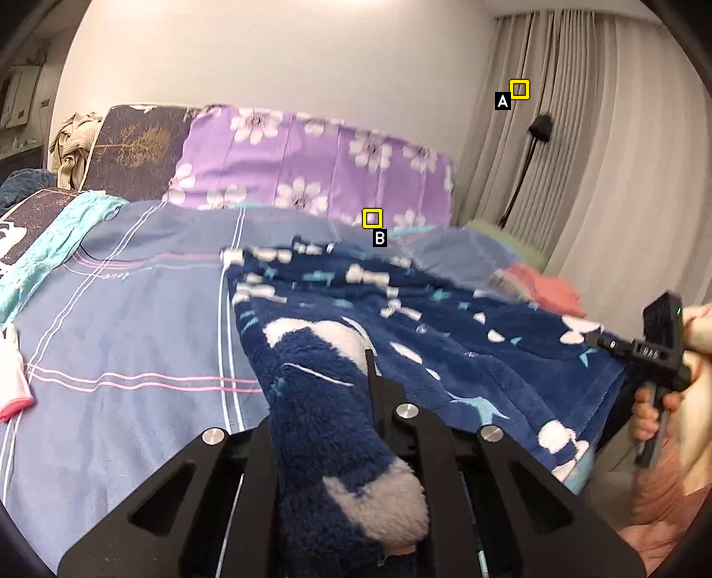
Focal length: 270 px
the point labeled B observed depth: 130 centimetres
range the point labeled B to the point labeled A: 134 centimetres
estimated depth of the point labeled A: 113 centimetres
